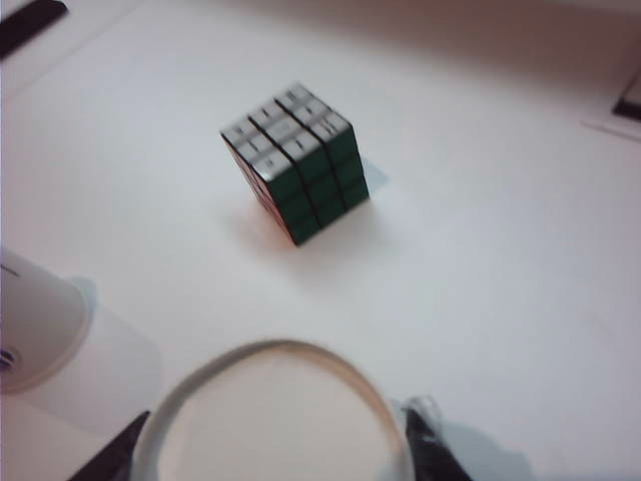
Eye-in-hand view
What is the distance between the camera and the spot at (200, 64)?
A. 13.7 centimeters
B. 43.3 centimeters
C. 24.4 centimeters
B. 43.3 centimeters

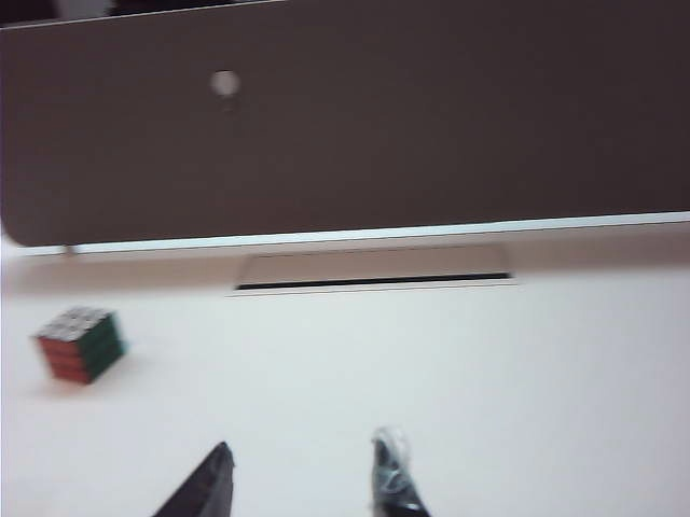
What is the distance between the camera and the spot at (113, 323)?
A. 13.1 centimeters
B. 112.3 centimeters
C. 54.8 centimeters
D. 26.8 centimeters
C. 54.8 centimeters

